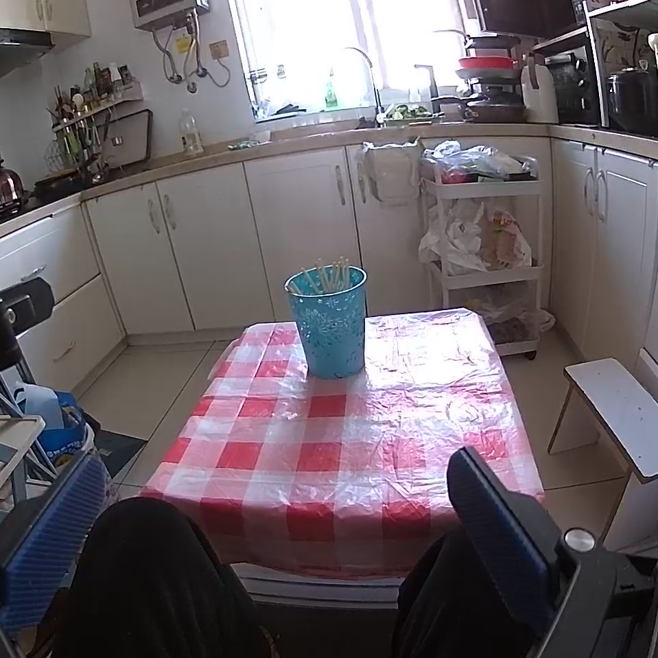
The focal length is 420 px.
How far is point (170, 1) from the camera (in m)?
1.45
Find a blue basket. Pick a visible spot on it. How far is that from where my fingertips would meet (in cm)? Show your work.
Where the fingertips would meet: pixel (279, 453), depth ≈ 12.9 cm
Blue basket: pixel (328, 319), depth ≈ 64.4 cm
Forward = object depth - fingertip depth = 64.4 - 12.9 = 51.5 cm
Right of the fingertips ≈ 7.9 cm
Down from the fingertips ≈ -6.4 cm
Distance = √(forward² + right² + down²) = √(51.5² + 7.9² + (-6.4)²) = 52.5 cm
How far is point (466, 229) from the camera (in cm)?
113.4
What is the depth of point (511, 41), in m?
1.20
